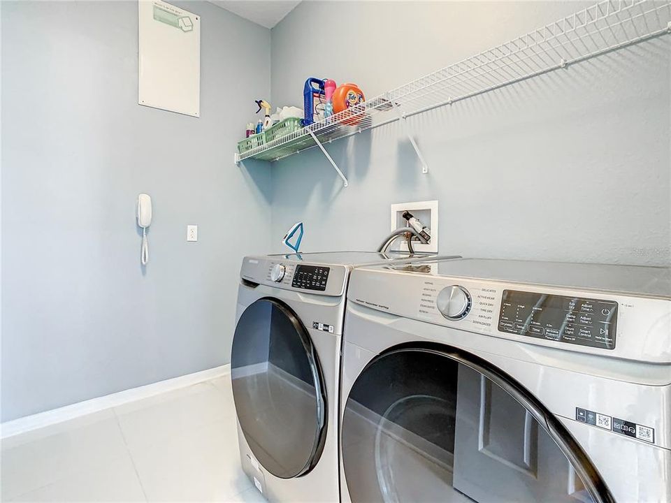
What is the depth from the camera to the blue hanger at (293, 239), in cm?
162.5
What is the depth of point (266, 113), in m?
2.303
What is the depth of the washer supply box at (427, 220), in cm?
153.1
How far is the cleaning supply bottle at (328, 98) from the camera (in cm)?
173.0
